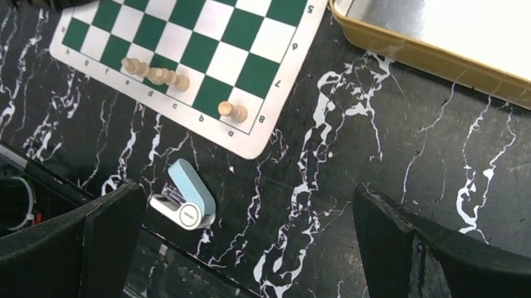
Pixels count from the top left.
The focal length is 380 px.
- the depth at the board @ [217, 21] in cm? Leave out the unit.
= 38.8
- Left or right of the gripper: the board?
= left
